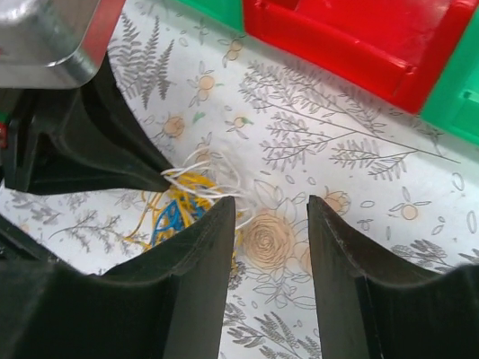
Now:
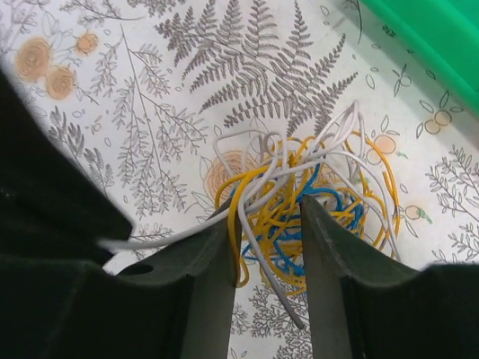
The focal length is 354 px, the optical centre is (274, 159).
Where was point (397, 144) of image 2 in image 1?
[214, 78]
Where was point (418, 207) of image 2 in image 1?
[241, 117]
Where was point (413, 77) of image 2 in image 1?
[209, 25]
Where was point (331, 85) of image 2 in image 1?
[160, 57]
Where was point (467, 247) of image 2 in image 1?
[281, 130]
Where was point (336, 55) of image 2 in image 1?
[156, 33]
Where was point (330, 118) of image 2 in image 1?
[167, 81]
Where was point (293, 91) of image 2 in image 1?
[138, 73]
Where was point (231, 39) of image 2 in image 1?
hidden
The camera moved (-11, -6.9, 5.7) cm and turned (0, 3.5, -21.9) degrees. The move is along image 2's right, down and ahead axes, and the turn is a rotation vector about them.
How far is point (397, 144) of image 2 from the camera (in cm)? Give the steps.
Same point in image 1: (214, 78)
Lens distortion: small
Corrected for the turn = (214, 78) rotated by (0, -3.5, 21.9) degrees = (227, 56)
Parallax in x = 227 - 397 = -170 px
Pixels from centre = 227 - 274 = -47 px
Depth = (focal length * move right - pixels from centre * move ahead) / parallax = (354 * (-11) - (-47) * 5.7) / (-170) = (-3894 - (-267.9)) / (-170) = -3626.1 / (-170) = 21.3 cm
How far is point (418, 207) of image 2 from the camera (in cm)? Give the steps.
Same point in image 1: (241, 117)
Lens distortion: small
Corrected for the turn = (241, 117) rotated by (0, -3.5, 21.9) degrees = (238, 103)
Parallax in x = 238 - 418 = -180 px
Pixels from centre = 238 - 274 = -36 px
Depth = (focal length * move right - pixels from centre * move ahead) / parallax = (354 * (-11) - (-36) * 5.7) / (-180) = (-3894 - (-205.2)) / (-180) = -3688.8 / (-180) = 20.5 cm
